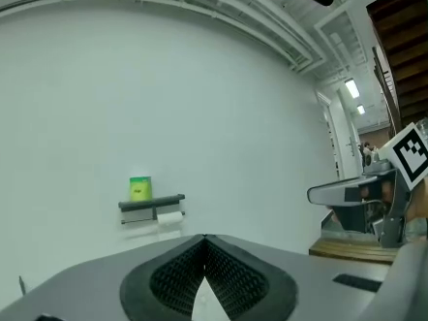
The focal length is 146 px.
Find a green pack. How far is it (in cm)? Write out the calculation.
Position in the image: (140, 187)
Endpoints: (140, 176), (140, 201)
Size in the image = 201 - 176 = 25 px
True size ≈ 10.6 cm
Distance = focal length · true size / size in the image = 146 · 10.6 / 25 = 61.9 cm
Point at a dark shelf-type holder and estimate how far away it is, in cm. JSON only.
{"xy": [152, 203], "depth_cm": 61.9}
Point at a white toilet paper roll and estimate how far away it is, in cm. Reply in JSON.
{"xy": [169, 218], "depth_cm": 62.6}
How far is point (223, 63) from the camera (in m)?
1.116
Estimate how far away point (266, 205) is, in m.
1.060
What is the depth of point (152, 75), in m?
0.806
